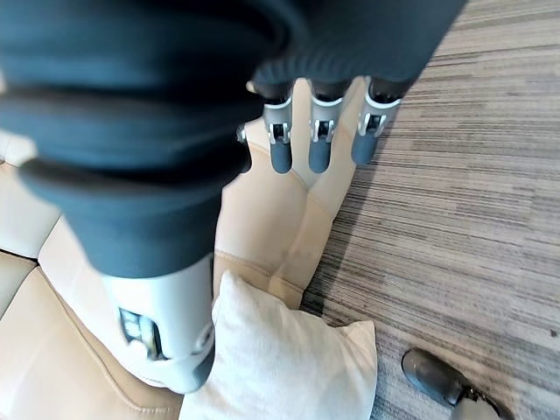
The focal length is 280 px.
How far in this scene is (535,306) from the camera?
49.5 cm

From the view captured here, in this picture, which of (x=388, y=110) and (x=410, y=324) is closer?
(x=388, y=110)

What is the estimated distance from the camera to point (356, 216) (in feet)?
2.380

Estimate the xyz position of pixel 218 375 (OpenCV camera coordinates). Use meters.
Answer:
(-0.061, 0.192, 0.347)

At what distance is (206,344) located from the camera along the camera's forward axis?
3.91 inches

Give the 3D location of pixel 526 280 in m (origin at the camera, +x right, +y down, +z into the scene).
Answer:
(0.486, 0.109, 0.516)

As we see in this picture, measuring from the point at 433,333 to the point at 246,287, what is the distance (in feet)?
1.379

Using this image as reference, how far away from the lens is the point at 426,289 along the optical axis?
589 mm

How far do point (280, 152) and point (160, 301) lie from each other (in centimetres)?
11.6

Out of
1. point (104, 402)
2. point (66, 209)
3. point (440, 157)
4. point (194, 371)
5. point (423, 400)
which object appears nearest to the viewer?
point (66, 209)

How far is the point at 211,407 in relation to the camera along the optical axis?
1.118 feet

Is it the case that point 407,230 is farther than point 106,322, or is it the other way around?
point 407,230

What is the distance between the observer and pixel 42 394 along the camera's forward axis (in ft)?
1.496

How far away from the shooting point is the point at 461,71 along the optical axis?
743 millimetres

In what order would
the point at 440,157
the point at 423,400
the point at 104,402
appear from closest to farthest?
1. the point at 104,402
2. the point at 423,400
3. the point at 440,157

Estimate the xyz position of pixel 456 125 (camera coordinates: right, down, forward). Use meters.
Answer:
(0.474, -0.243, 0.696)

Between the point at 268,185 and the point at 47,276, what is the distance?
558mm

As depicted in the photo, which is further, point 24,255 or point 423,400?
point 24,255

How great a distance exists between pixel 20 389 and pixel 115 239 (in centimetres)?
66.3

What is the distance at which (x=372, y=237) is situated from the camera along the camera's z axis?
68.4cm

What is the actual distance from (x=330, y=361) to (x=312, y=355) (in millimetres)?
49

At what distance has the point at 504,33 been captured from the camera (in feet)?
2.378

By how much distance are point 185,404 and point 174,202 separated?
39.0cm
